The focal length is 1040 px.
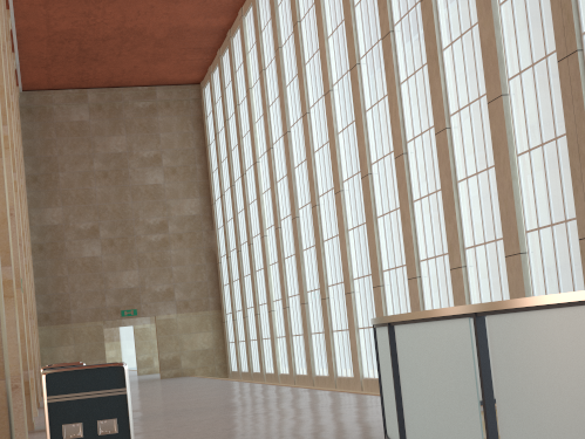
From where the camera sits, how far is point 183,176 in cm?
6199

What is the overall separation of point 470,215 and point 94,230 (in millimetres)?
38616

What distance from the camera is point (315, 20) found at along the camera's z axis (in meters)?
37.5

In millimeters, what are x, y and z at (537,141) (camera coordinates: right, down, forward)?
(5106, -1630, 21627)

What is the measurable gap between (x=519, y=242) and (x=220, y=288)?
39.9m

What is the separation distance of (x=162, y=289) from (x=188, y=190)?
6.14 metres

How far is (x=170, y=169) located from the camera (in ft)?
203

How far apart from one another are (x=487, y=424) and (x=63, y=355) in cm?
5185

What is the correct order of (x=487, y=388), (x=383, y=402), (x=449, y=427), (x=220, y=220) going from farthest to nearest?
(x=220, y=220) > (x=383, y=402) > (x=449, y=427) > (x=487, y=388)

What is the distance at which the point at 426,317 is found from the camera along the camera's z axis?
10759 millimetres

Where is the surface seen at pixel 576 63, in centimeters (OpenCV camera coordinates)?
(535, -293, 1962)

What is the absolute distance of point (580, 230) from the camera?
19820 mm

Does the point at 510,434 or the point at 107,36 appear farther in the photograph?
the point at 107,36

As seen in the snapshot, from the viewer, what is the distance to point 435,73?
1041 inches

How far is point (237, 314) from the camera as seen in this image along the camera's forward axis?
57.3 m

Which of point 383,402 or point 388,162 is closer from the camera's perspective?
point 383,402

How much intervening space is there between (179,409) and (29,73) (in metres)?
33.5

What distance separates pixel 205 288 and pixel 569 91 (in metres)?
43.2

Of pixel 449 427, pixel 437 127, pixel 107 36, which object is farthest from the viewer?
pixel 107 36

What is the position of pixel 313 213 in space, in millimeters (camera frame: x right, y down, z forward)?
(801, -211, 39147)

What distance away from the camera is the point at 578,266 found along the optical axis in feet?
66.5

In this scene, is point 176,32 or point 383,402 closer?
point 383,402

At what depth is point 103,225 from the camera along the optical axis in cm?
6055
